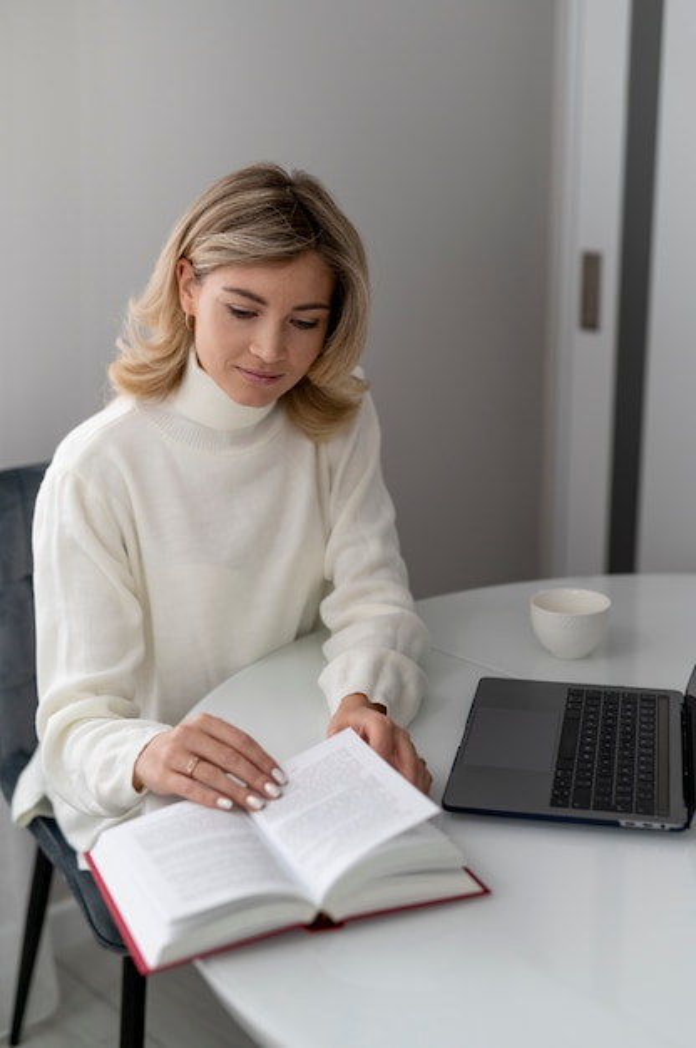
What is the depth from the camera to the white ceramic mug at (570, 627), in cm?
168.7
